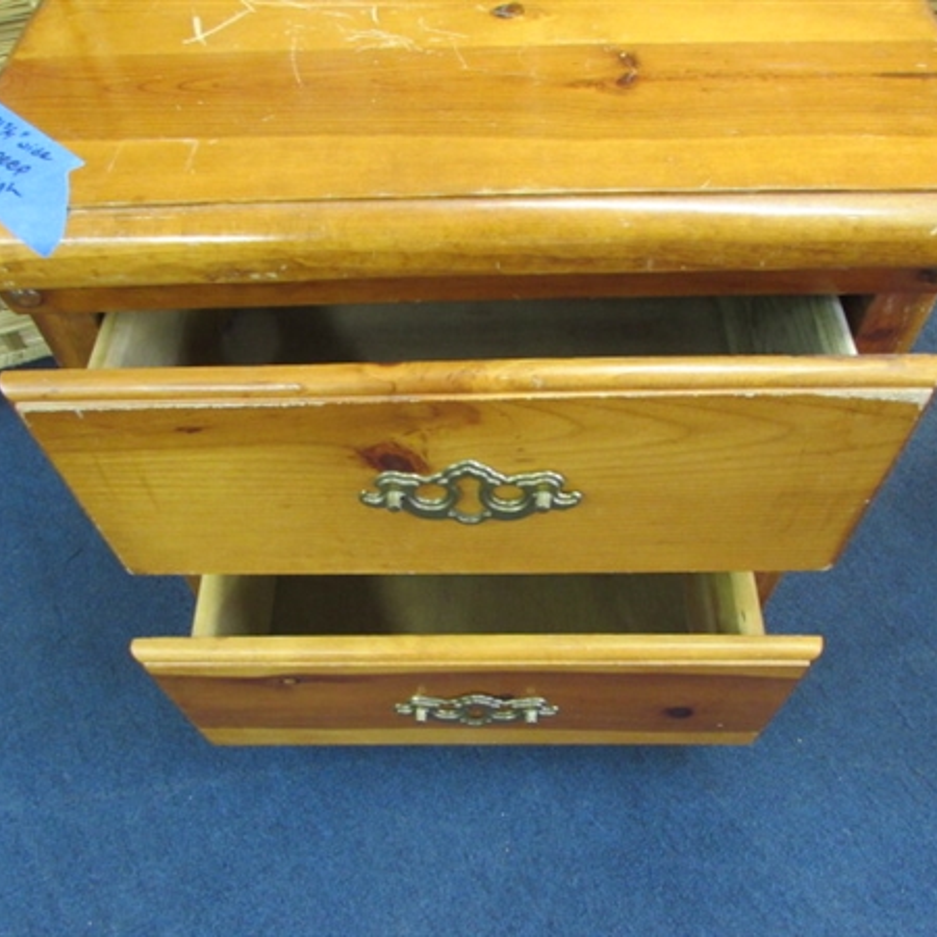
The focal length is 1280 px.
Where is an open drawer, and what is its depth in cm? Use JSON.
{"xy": [477, 432], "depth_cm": 64.5}
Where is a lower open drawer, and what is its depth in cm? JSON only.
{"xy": [477, 661], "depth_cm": 77.6}
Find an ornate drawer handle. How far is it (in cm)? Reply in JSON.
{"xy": [488, 494], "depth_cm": 69.1}
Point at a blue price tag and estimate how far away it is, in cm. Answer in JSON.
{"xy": [13, 173], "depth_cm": 64.4}
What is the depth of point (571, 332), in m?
0.92
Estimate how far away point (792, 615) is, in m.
1.07
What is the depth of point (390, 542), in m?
0.73
